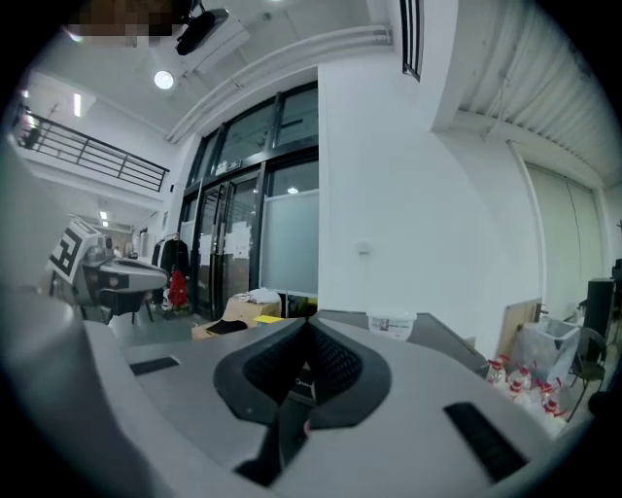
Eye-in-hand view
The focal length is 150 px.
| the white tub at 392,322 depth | 0.406 metres |
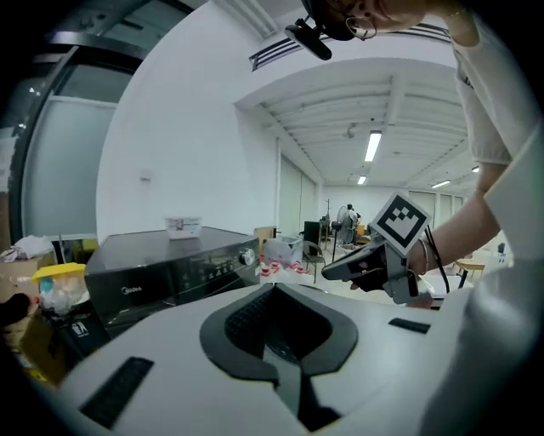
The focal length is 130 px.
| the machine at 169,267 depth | 0.254 metres |
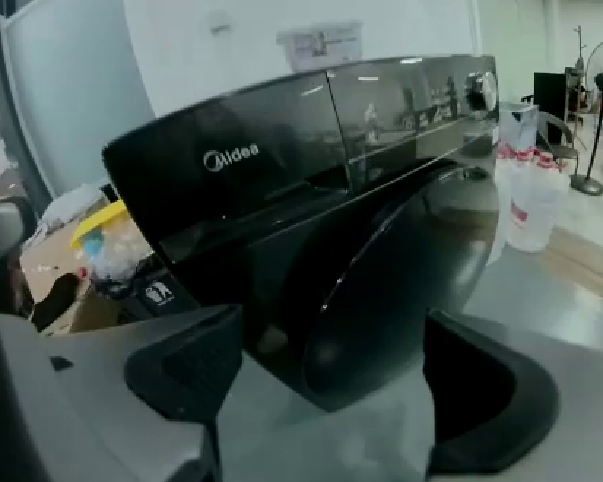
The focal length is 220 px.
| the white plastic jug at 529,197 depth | 0.708 metres |
